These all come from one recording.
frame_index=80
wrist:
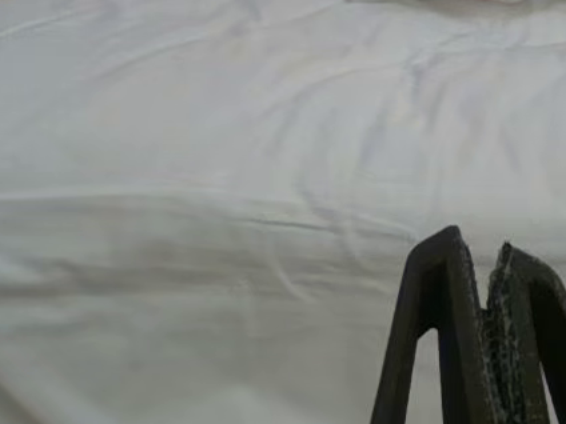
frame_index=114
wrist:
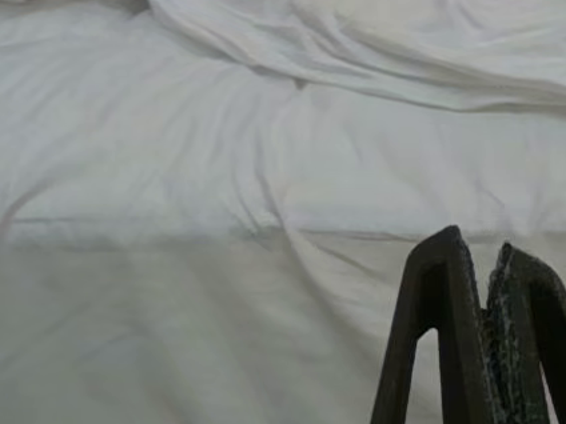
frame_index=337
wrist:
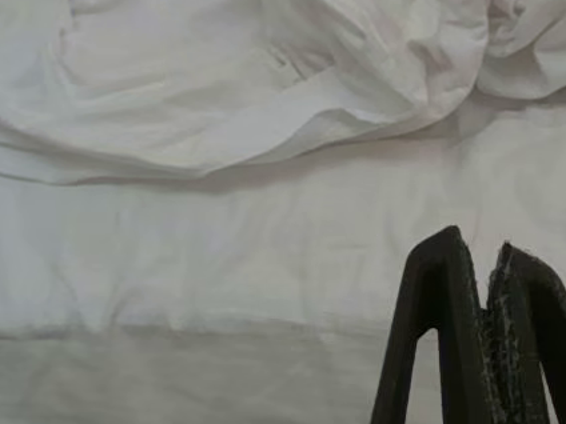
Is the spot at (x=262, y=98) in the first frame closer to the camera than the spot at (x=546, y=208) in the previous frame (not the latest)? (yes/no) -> No
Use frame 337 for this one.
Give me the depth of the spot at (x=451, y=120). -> 44.6 cm
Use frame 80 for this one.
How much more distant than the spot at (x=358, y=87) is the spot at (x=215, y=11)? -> 11.6 cm
